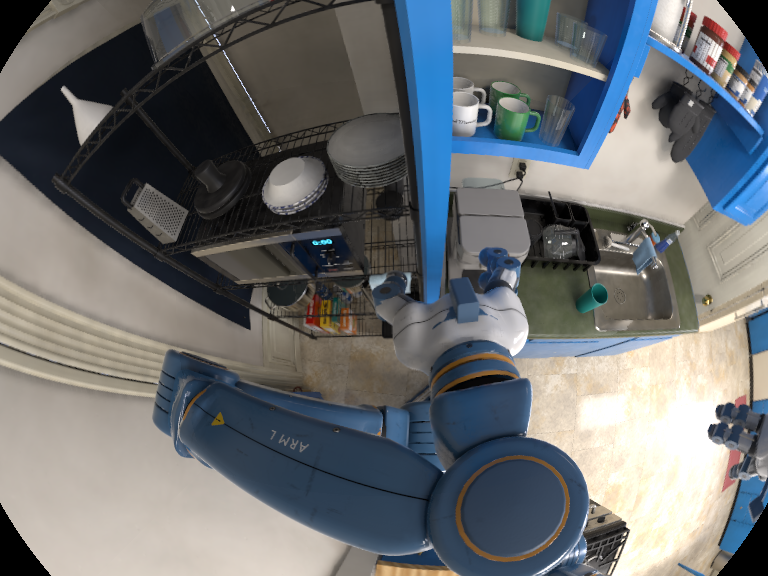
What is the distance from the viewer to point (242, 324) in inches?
49.19

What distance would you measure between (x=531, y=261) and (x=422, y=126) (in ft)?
3.10

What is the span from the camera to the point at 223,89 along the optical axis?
1228 mm

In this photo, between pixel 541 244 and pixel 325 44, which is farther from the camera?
pixel 325 44

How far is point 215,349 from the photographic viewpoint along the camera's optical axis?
3.423 feet

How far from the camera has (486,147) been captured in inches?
20.99

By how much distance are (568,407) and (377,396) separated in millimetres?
1401

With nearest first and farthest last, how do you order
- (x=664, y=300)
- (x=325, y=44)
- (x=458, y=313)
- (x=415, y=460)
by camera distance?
1. (x=415, y=460)
2. (x=458, y=313)
3. (x=664, y=300)
4. (x=325, y=44)

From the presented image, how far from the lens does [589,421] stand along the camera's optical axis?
1367 millimetres

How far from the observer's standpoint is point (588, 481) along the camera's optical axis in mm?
1183

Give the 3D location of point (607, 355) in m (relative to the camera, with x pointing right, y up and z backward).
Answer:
(1.675, -0.506, -1.446)

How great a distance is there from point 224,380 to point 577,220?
4.295 feet

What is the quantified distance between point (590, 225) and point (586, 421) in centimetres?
148.5

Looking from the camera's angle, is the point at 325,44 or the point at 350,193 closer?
the point at 350,193

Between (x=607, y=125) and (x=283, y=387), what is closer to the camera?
(x=607, y=125)

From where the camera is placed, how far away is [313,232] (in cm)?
59.5

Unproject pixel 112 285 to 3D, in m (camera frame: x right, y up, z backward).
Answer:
(-0.891, 0.008, -0.543)

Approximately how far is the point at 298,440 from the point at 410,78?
6.99 inches

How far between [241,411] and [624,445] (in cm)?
254.1

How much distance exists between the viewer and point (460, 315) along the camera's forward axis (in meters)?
0.17

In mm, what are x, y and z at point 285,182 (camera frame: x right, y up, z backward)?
(-213, 229, -517)

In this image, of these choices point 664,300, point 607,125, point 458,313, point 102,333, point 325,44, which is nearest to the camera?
point 458,313

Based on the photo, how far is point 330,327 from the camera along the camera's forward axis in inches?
64.07
